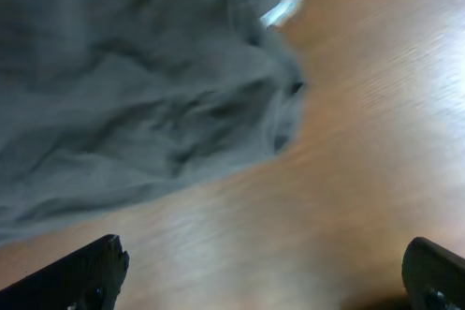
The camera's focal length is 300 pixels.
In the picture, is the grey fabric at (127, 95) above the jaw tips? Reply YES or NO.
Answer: YES
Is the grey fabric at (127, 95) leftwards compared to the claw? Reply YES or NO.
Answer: YES
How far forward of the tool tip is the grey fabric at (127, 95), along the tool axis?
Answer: approx. 4.9 inches
